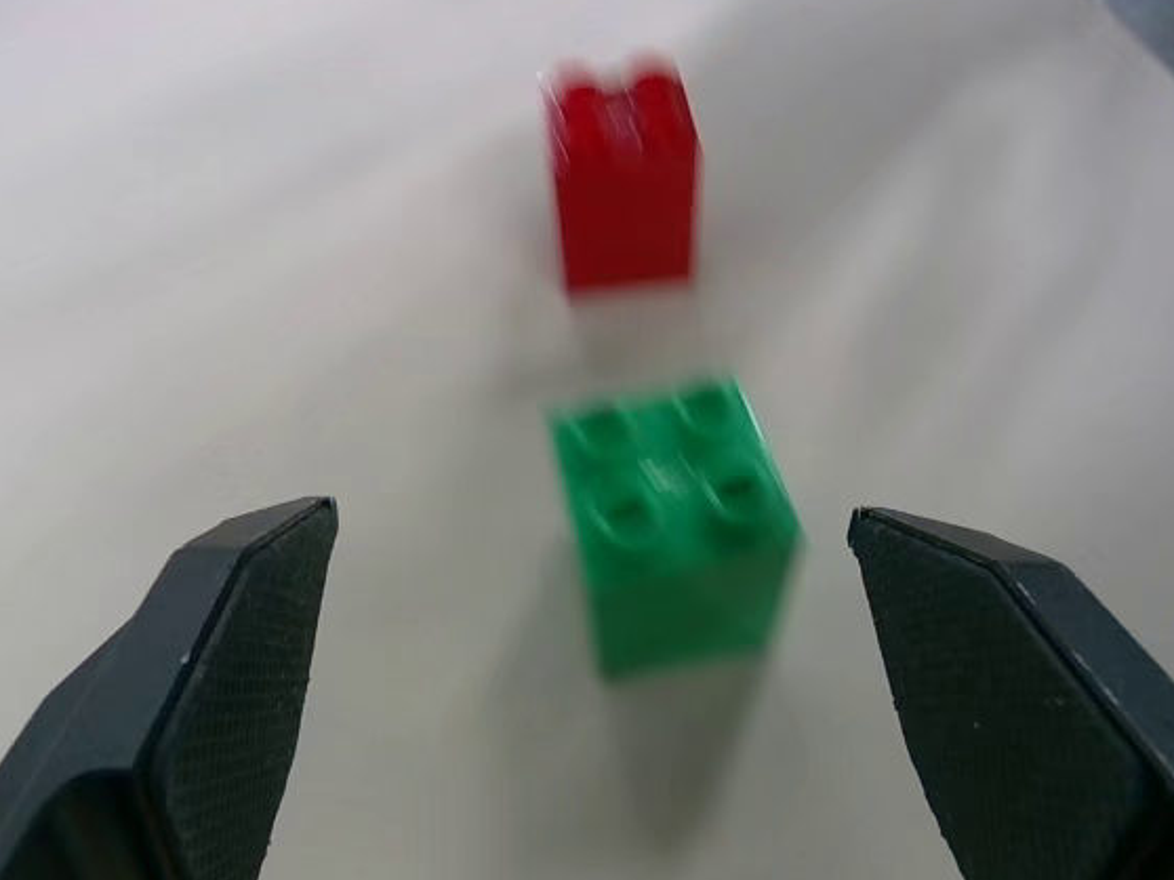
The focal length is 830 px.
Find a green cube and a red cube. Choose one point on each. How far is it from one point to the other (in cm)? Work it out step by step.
Green cube: pixel (684, 516), depth ≈ 11.9 cm
Red cube: pixel (623, 140), depth ≈ 17.9 cm
Gap across the image ≈ 7.9 cm
Depth gap = 17.9 - 11.9 = 6.0 cm
Straight-line distance = sqrt(gap across the image^2 + depth gap^2) = sqrt(7.9^2 + 6.0^2) = 9.9 cm
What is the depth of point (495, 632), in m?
0.15
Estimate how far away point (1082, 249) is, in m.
0.19
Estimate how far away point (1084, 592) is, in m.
0.07
